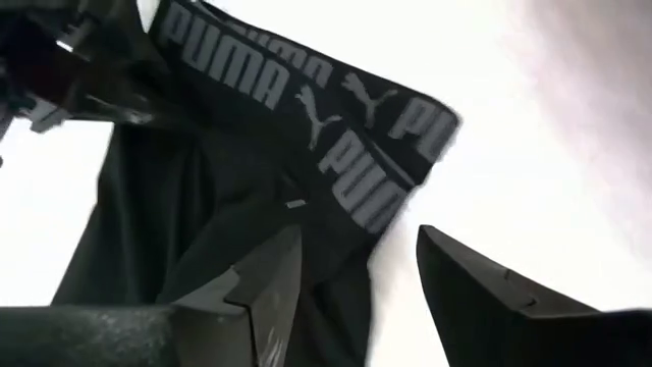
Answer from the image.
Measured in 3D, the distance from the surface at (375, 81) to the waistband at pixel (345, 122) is 31mm.
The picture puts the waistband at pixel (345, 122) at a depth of 208mm.
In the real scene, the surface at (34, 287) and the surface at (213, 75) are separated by 195mm, point to point.
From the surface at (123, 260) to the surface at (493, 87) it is 260mm.
